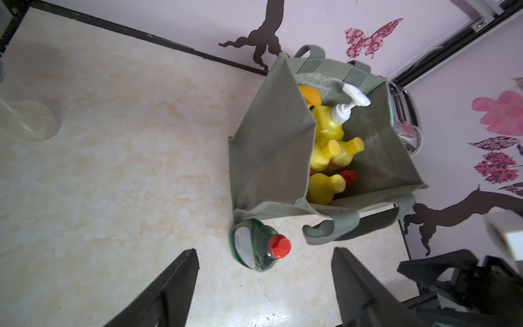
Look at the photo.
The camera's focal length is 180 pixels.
How long is a straight line from the fingertips to the red cap at (349,177)?
[A] 66.8 centimetres
[B] 140.5 centimetres
[C] 31.8 centimetres
[D] 295.3 centimetres
C
